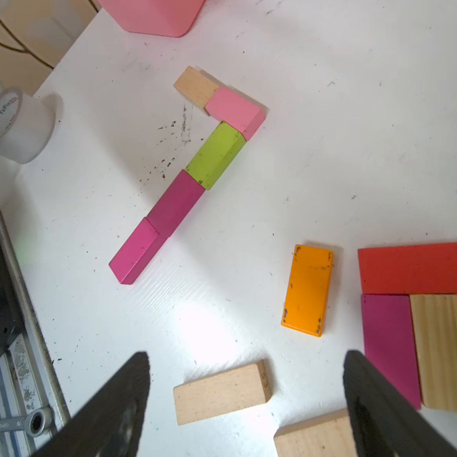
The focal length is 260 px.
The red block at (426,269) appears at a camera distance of 166mm.
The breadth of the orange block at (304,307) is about 28mm.
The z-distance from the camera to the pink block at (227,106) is 261mm.
